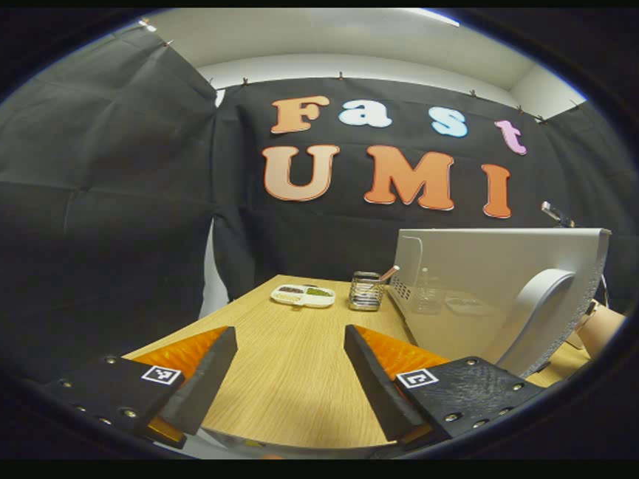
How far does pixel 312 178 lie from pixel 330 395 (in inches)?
33.82

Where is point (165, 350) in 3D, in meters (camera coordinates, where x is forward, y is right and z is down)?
(0.094, -0.081, 0.069)

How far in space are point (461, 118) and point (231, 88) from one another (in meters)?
1.191

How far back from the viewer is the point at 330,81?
0.913m

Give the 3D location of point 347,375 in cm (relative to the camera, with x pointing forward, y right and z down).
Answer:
(28.4, 4.7, 21.8)

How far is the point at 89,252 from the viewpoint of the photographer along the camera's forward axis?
0.424 meters

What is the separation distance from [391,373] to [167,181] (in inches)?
36.39

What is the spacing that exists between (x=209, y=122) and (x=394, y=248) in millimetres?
1094

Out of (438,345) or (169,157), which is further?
(169,157)

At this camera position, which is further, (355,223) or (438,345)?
(355,223)

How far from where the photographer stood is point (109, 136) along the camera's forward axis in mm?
442

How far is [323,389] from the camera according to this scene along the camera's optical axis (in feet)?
0.807

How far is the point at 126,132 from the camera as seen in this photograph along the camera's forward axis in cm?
50.2

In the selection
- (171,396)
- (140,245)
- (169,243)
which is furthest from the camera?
(169,243)

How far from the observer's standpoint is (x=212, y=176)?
38.07 inches

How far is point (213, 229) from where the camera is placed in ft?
3.207

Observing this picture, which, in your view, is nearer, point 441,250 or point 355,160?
point 441,250

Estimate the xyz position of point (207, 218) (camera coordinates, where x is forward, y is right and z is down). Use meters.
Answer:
(0.957, -0.491, -0.105)

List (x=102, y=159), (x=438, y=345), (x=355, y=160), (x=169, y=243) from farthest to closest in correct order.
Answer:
(x=355, y=160) > (x=169, y=243) > (x=102, y=159) > (x=438, y=345)

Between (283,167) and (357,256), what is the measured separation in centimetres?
51.6

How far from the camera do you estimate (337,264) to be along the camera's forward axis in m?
0.951

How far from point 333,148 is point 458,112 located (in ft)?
2.248

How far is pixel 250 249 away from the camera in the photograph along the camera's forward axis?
103.6 cm
